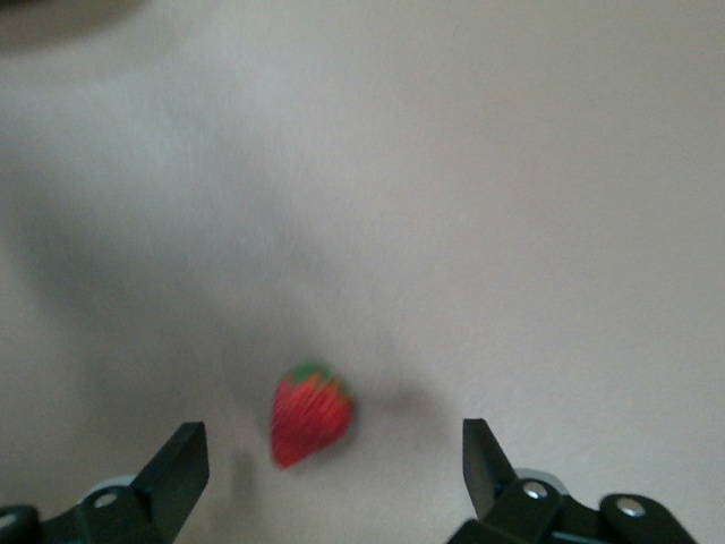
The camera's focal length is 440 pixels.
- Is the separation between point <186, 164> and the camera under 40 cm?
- Yes.
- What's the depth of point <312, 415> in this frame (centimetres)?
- It's roughly 17.4 cm from the lens.
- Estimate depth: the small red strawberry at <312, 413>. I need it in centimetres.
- It's roughly 17.5 cm from the lens.
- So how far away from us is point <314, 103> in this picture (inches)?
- About 8.7 in from the camera.
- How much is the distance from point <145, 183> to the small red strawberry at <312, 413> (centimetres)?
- Close to 13.5 cm.
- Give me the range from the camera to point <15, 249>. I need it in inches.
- Looks like 7.9 in.
